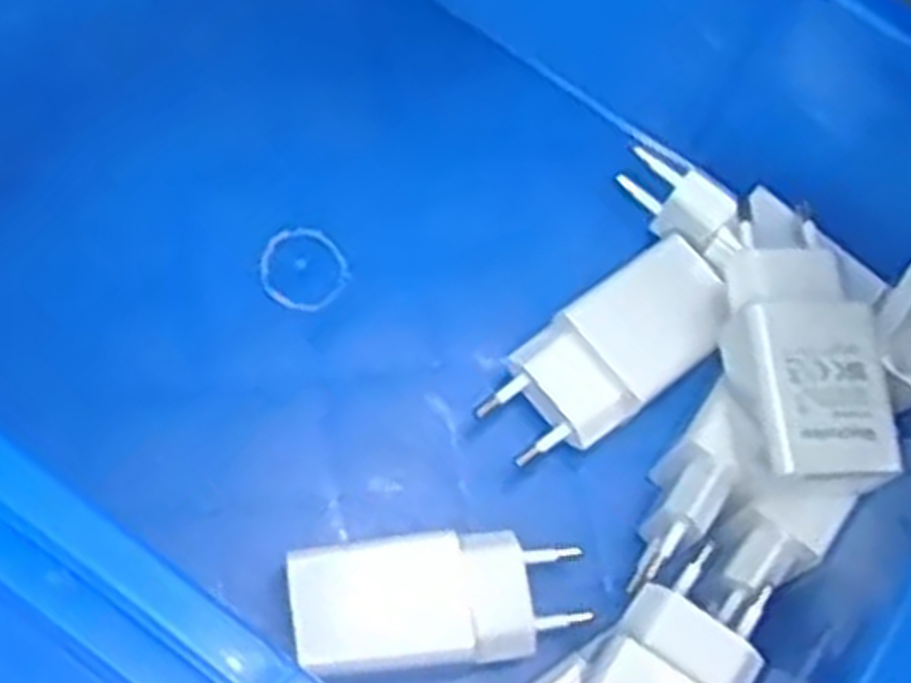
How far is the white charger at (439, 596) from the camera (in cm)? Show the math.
Endpoints: (293, 640), (592, 613)
Real span ≈ 8.0 cm
Apparent span = √((592 - 293)² + (640 - 613)²) = 300 px
Focal length ≈ 1310 px
Distance = focal length · real span / apparent span = 1310 · 8.0 / 300 = 34.9 cm
